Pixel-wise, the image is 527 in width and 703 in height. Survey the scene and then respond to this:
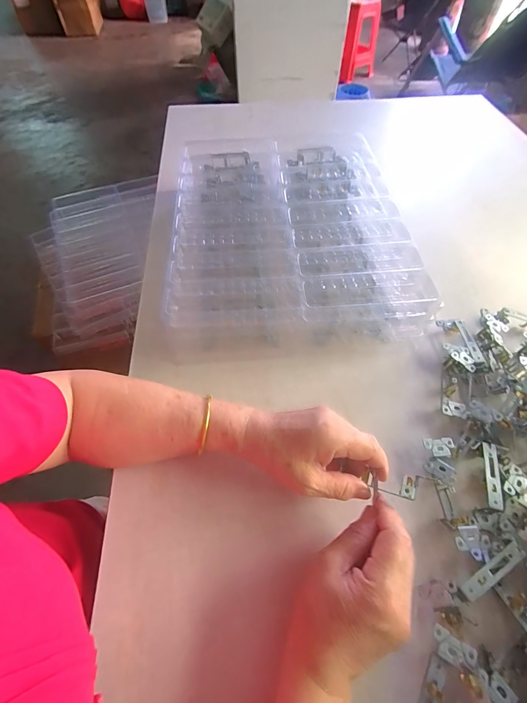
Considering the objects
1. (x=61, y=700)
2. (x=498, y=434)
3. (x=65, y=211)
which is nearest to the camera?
(x=61, y=700)

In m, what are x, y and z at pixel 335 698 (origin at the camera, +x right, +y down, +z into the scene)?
(0.052, 0.247, 0.225)

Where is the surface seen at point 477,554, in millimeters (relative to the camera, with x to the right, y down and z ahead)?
(205, 195, 302)

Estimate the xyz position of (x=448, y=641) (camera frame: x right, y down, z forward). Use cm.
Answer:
(15.4, 24.1, 26.1)

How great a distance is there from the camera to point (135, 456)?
33.4cm

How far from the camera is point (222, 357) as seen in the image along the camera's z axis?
1.436 ft

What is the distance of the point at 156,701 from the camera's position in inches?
10.19

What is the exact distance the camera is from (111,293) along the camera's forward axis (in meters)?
0.702

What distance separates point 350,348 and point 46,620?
40.1cm

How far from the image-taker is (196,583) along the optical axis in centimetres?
30.1

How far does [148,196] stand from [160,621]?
3.261 ft

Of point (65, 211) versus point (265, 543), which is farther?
point (65, 211)

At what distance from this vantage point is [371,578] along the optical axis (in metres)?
0.238

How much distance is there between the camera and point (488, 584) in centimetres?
27.9

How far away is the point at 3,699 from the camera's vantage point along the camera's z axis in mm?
166

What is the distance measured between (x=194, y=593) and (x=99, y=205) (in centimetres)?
97.4

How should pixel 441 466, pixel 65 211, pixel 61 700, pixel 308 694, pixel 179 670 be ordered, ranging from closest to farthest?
pixel 61 700 → pixel 308 694 → pixel 179 670 → pixel 441 466 → pixel 65 211

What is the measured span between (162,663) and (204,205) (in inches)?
23.03

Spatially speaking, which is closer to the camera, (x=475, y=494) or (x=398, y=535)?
(x=398, y=535)

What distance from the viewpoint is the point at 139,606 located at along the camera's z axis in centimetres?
29.3

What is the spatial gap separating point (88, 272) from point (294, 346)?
583 millimetres

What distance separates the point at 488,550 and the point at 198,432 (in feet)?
0.989
